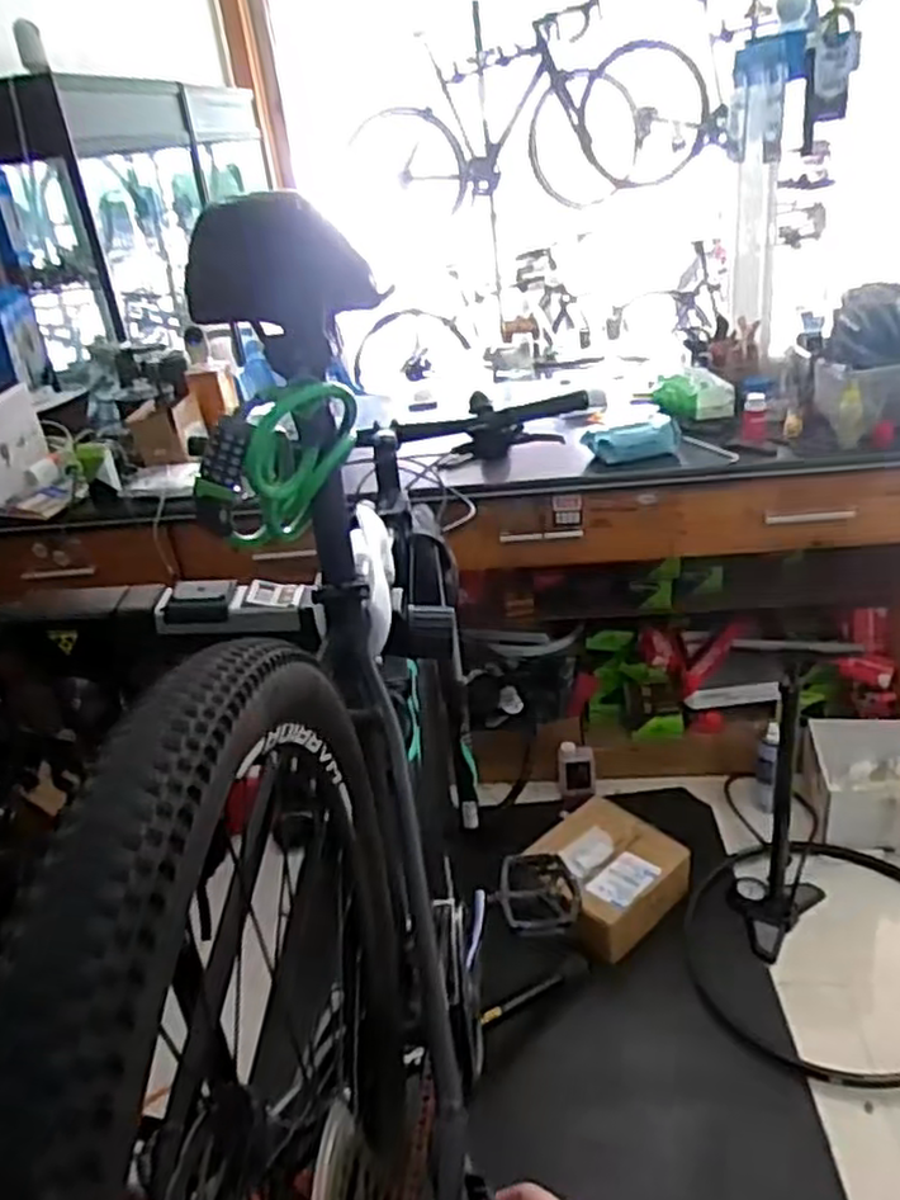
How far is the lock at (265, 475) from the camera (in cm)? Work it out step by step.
Edge pixels: (282, 388), (281, 542)
True span ≈ 12.5 cm
Span in pixels = √((282 - 281)² + (542 - 388)²) = 154 px
Focal length ≈ 880 px
Depth = focal length × true span / span in pixels = 880 × 12.5 / 154 = 71.4 cm
